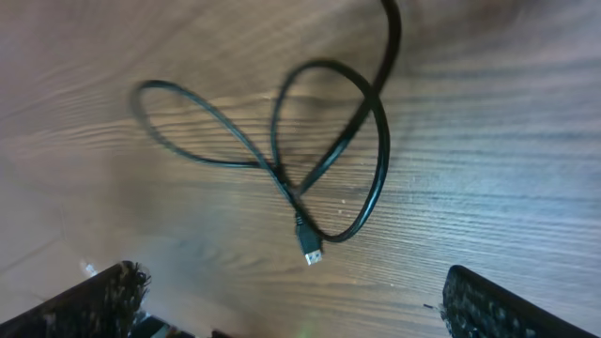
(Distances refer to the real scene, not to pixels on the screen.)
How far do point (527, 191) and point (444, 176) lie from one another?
39 millimetres

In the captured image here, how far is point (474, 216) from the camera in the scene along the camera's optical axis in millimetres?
173

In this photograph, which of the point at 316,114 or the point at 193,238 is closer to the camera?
the point at 316,114

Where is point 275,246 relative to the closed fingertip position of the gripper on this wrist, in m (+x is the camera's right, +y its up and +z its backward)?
(-0.021, -0.039, -0.191)

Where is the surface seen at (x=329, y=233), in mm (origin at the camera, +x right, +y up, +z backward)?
(25, -52, -240)

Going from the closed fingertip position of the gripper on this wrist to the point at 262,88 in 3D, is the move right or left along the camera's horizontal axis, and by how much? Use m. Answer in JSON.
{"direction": "left", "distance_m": 0.023}

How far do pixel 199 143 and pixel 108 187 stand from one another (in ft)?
0.75

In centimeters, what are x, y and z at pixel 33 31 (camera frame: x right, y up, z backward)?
(-26.4, 13.6, -30.2)

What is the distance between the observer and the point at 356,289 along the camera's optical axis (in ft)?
0.85

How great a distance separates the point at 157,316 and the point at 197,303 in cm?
23.5

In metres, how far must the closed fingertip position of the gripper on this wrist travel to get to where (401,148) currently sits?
0.11

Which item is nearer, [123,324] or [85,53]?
[123,324]

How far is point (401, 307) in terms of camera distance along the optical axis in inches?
9.58

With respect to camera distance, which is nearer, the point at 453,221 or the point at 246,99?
the point at 453,221

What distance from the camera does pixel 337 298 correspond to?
280 millimetres

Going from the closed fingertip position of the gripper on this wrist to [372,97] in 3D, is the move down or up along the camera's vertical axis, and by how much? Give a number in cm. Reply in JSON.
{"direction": "up", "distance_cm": 7.3}

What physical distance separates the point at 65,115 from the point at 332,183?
1.134 feet

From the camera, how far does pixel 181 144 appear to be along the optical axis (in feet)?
0.90

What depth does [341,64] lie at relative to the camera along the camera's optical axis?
0.545 feet

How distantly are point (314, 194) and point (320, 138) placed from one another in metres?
0.05

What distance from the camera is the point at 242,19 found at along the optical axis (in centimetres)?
18.1

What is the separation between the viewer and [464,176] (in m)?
0.17

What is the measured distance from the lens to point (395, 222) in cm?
20.3

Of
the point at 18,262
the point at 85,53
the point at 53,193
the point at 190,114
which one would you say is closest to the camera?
the point at 190,114

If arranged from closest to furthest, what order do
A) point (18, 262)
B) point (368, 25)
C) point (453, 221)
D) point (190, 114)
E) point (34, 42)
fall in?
1. point (368, 25)
2. point (453, 221)
3. point (190, 114)
4. point (34, 42)
5. point (18, 262)

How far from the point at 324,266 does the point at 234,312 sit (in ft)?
0.72

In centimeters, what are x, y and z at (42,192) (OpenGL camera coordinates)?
(-48.9, -4.9, -57.8)
